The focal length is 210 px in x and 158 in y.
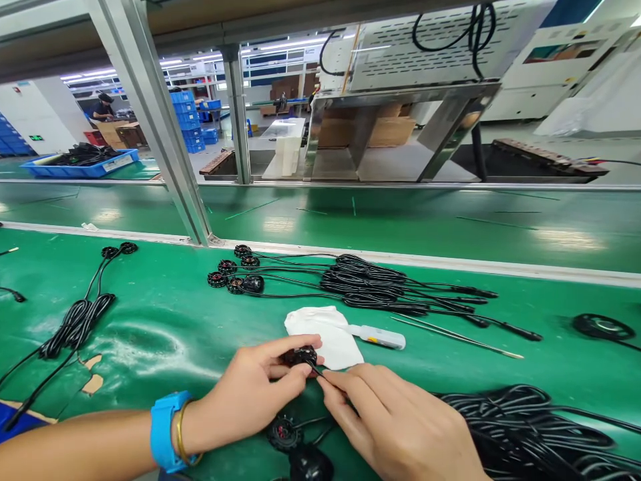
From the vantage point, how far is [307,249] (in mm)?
491

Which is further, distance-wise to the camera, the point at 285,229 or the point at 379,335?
the point at 285,229

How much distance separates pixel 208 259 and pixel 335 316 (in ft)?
0.93

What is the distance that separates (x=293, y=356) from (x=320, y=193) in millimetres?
669

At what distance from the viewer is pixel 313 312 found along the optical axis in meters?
0.34

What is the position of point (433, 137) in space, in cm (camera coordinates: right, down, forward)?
(34.2, -45.0, 87.9)

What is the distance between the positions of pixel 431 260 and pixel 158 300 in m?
0.53

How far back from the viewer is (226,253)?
447 mm

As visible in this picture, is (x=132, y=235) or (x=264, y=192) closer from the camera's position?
(x=132, y=235)

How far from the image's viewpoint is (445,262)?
0.52m

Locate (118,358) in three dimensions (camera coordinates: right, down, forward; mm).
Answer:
(-274, 228, 219)

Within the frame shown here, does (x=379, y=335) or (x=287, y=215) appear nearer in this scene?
(x=379, y=335)

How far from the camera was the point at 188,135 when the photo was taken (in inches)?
117.83

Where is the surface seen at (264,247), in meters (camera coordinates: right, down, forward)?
(-0.122, 0.022, 0.470)

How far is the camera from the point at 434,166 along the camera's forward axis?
82.0 centimetres

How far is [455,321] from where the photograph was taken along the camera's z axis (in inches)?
16.00

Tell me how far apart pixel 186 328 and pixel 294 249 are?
0.29 m

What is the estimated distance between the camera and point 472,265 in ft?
1.73

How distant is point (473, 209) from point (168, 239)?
93.1 centimetres

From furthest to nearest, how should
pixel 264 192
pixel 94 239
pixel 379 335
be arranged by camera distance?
pixel 264 192
pixel 94 239
pixel 379 335

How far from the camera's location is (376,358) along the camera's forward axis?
330 mm

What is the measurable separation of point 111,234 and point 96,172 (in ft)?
2.33

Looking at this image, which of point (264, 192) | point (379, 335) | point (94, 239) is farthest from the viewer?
point (264, 192)
